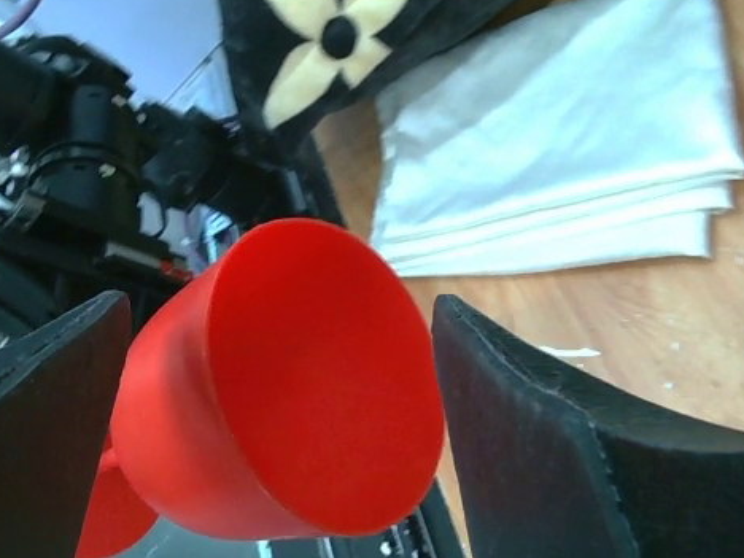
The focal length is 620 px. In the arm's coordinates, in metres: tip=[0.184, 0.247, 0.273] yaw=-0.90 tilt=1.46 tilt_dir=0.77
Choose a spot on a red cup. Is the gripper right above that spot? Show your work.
Red cup: pixel (280, 414)
Spot straight below the gripper: (328, 330)
Offset right in the image ≈ -0.004 m
Offset up in the image ≈ -0.023 m
Image right, in the arm's axes = (cos(yaw), sin(yaw)) = (cos(-0.90), sin(-0.90)) = (0.622, -0.783)
Image up, in the arm's axes = (-sin(yaw), cos(yaw)) = (0.783, 0.622)
Move = offset right · image right + offset up · image up = -0.004 · (0.622, -0.783) + (-0.023) · (0.783, 0.622) = (-0.020, -0.011) m
Target = tip + move = (0.184, 0.247) + (-0.020, -0.011) = (0.164, 0.236) m
Length of the move = √((-0.020)² + (-0.011)²) = 0.023 m
Lined up (within 0.02 m)? 0.023 ≥ 0.02, so no
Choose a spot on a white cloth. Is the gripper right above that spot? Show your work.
White cloth: pixel (569, 139)
Spot straight below the gripper: (328, 330)
Offset right in the image ≈ 0.021 m
Offset up in the image ≈ 0.195 m
Image right, in the arm's axes = (cos(yaw), sin(yaw)) = (cos(-0.90), sin(-0.90)) = (0.622, -0.783)
Image up, in the arm's axes = (-sin(yaw), cos(yaw)) = (0.783, 0.622)
Move = offset right · image right + offset up · image up = 0.021 · (0.622, -0.783) + 0.195 · (0.783, 0.622) = (0.166, 0.105) m
Target = tip + move = (0.184, 0.247) + (0.166, 0.105) = (0.350, 0.352) m
Length of the move = √(0.166² + 0.105²) = 0.196 m
Lined up (within 0.02 m)? 0.196 ≥ 0.02, so no
